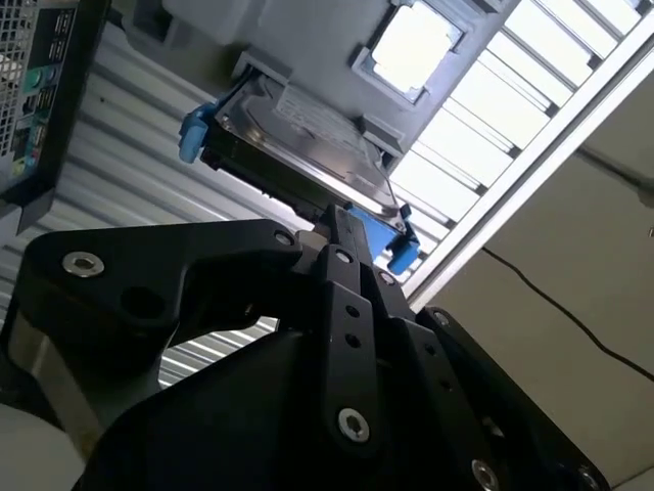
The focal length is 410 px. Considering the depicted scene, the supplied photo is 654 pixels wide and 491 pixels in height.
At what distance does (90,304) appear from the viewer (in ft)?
0.212

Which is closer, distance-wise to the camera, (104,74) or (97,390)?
(97,390)

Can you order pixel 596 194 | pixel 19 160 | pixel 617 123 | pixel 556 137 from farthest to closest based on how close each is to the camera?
1. pixel 596 194
2. pixel 617 123
3. pixel 556 137
4. pixel 19 160

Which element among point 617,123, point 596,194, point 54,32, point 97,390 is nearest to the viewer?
point 97,390

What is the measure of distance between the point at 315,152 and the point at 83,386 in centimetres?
15.1

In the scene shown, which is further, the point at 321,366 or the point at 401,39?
the point at 401,39

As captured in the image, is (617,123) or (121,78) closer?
(121,78)

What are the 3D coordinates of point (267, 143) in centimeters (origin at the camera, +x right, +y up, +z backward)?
(-2.5, 4.3, -17.2)

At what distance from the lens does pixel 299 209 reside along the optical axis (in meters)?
0.184

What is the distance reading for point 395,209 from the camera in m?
0.198

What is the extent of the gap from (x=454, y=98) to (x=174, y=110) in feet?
0.700

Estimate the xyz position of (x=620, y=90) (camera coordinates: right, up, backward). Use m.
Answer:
(0.219, 0.115, -0.297)

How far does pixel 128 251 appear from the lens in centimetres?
7.9

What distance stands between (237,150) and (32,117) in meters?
0.195

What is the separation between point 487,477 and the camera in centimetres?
6.4

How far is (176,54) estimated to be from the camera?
285mm

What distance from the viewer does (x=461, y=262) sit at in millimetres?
382

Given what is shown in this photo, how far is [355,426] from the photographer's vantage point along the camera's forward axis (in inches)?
2.48

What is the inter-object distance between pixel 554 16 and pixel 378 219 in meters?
0.218

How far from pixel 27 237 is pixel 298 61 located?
29.3 cm

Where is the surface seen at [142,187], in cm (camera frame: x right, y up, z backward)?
(-15.6, 4.9, -34.2)

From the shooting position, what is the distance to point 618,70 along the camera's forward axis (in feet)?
0.968

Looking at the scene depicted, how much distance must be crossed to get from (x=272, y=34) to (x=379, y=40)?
7.3 cm
